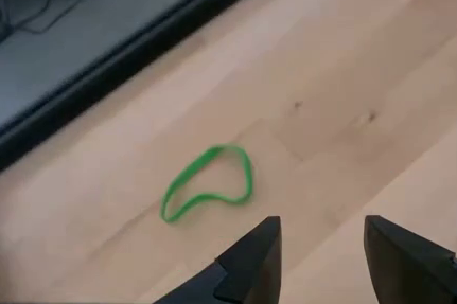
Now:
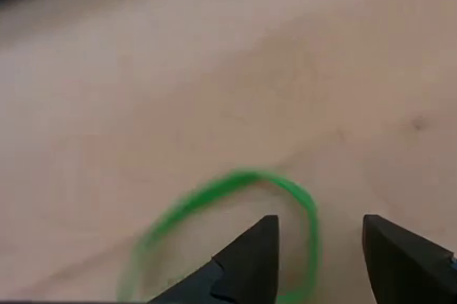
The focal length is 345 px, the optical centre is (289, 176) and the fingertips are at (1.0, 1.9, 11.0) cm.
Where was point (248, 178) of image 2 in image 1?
[218, 149]
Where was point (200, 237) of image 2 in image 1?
[196, 186]
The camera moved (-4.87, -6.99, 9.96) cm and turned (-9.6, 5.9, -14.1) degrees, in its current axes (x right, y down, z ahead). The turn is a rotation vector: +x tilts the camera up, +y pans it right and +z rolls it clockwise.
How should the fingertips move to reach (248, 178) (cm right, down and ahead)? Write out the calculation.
In image 1: (218, 149)
Lens distortion: small
Without the rotation = (218, 149) rotated by (9.6, -5.9, 14.1) degrees = (194, 66)
Disparity in y = 66 - 178 = -112 px
Pixels from centre = 66 - 176 = -110 px
Depth = (focal length * move down - pixels from centre * move ahead) / disparity = (345 * (-6.99) - (-110) * 9.96) / (-112) = (-2411.55 - (-1095.6)) / (-112) = -1315.95 / (-112) = 11.7 cm
Right of the camera = (x - centre x) * depth / focal length = (248 - 289) * 11.7 / 345 = -1.4 cm
Down from the camera = (y - centre y) * depth / focal length = (178 - 176) * 11.7 / 345 = 0.1 cm
From the fingertips = (right, down, depth) - fingertips = (-1.4, 0.1, 11.7) - (1.0, 1.9, 11.0) = (-2.4, -1.8, 0.7) cm
Would the fingertips close on that exact spot? maybe
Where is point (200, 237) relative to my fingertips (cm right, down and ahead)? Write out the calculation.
In image 1: (196, 186)
Lens distortion: small
Without the rotation = (196, 186) rotated by (9.6, -5.9, 14.1) degrees = (163, 99)
Disparity in y = 99 - 237 = -138 px
Pixels from centre = 99 - 176 = -77 px
Depth = (focal length * move down - pixels from centre * move ahead) / disparity = (345 * (-6.99) - (-77) * 9.96) / (-138) = (-2411.55 - (-766.92)) / (-138) = -1644.63 / (-138) = 11.9 cm
Right of the camera = (x - centre x) * depth / focal length = (200 - 289) * 11.9 / 345 = -3.1 cm
Down from the camera = (y - centre y) * depth / focal length = (237 - 176) * 11.9 / 345 = 2.1 cm
From the fingertips = (right, down, depth) - fingertips = (-3.1, 2.1, 11.9) - (1.0, 1.9, 11.0) = (-4.1, 0.2, 0.9) cm
Would the fingertips close on that exact spot? maybe
